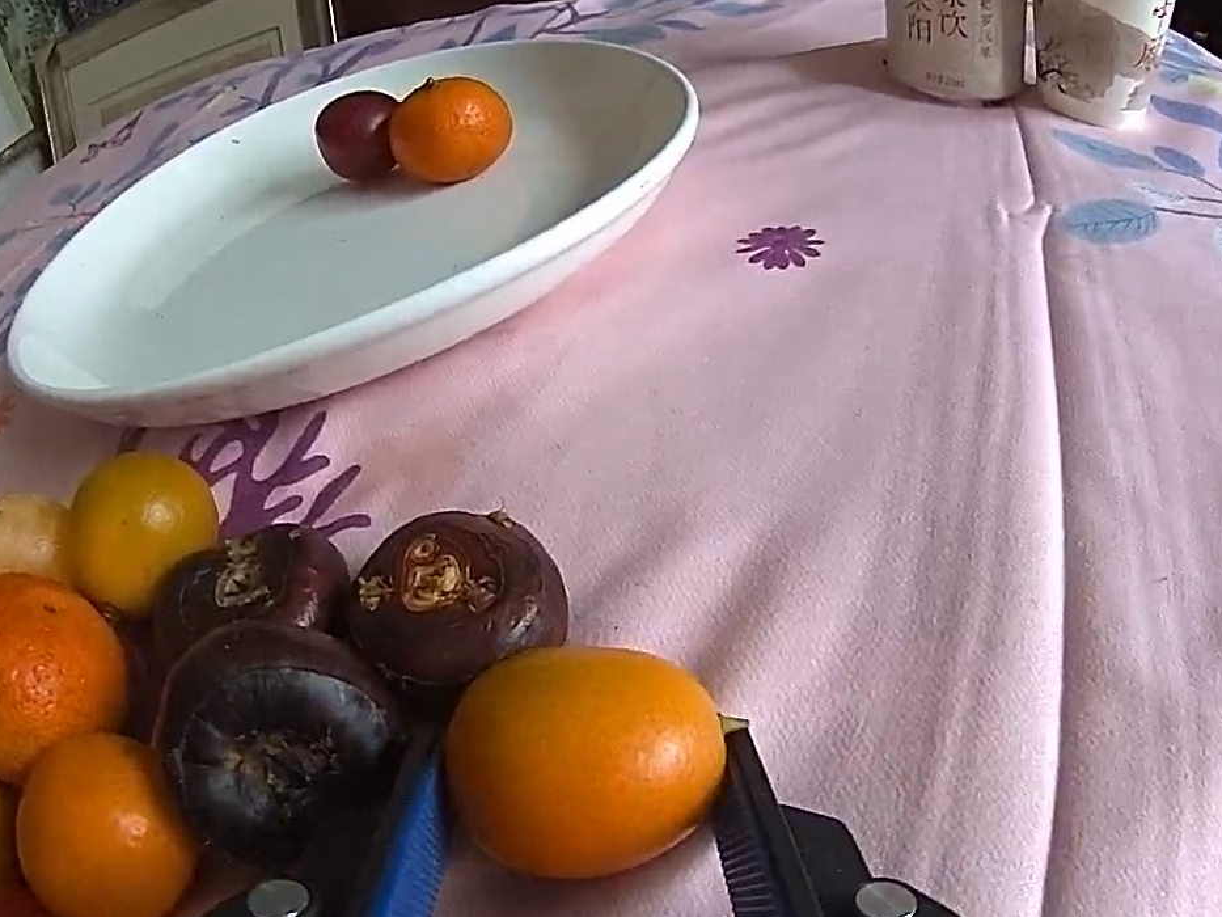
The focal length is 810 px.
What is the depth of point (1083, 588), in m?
0.133
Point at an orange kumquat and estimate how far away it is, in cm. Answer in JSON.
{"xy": [587, 761], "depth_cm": 10.4}
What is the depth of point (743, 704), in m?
0.136
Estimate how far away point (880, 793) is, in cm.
12.0
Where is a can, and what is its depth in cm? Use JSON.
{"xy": [952, 1], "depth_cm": 24.9}
